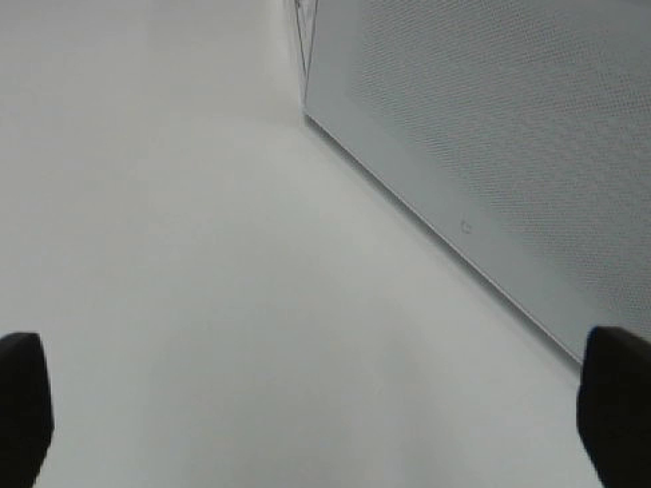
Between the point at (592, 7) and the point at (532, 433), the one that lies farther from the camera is the point at (532, 433).
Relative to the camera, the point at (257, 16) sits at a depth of 24.1 inches.
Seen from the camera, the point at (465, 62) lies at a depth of 14.6 inches.
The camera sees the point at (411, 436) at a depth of 14.9 inches.
